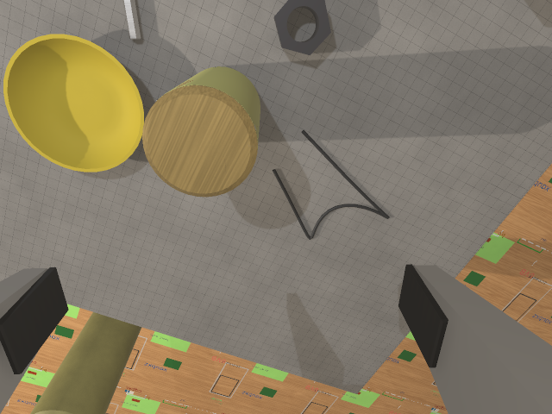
(1) Is the can at (x=204, y=133) set back farther from the camera than the nut at (x=319, y=28)?
Solution: no
(2) The spot at (x=491, y=208) and the spot at (x=147, y=87): which one is nearer to the camera?
Solution: Checking the spot at (x=491, y=208) against the spot at (x=147, y=87), the one with less depth is the spot at (x=147, y=87).
(3) What distance separates the nut at (x=319, y=28) from the spot at (x=197, y=179)?
Solution: The actual distance between the nut at (x=319, y=28) and the spot at (x=197, y=179) is close to 153 mm.
(4) Could you work out the distance between the can at (x=204, y=133) and the bowl at (x=73, y=103)?
Solution: The distance separating the can at (x=204, y=133) and the bowl at (x=73, y=103) is roughly 175 mm.
(5) Between the spot at (x=197, y=179) and the bowl at (x=73, y=103), which is at greater depth?
Solution: Between the spot at (x=197, y=179) and the bowl at (x=73, y=103), the more distant from the lens is the bowl at (x=73, y=103).
(6) Between the spot at (x=547, y=210) and the spot at (x=317, y=100), which is at greater depth?
Solution: Between the spot at (x=547, y=210) and the spot at (x=317, y=100), the object deeper in the scene is the spot at (x=547, y=210).
